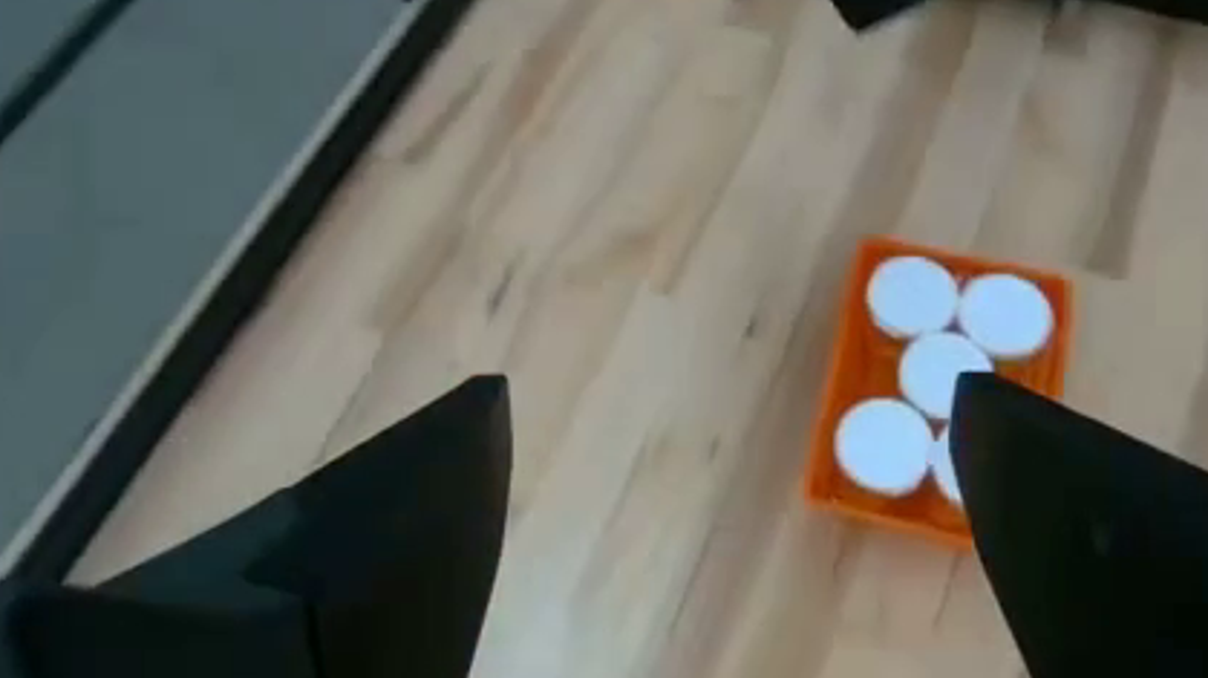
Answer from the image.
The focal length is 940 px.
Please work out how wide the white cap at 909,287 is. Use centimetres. approximately 4.5 centimeters
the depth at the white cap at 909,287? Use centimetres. approximately 48.4 centimeters
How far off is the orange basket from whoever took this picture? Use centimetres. approximately 45.2 centimeters
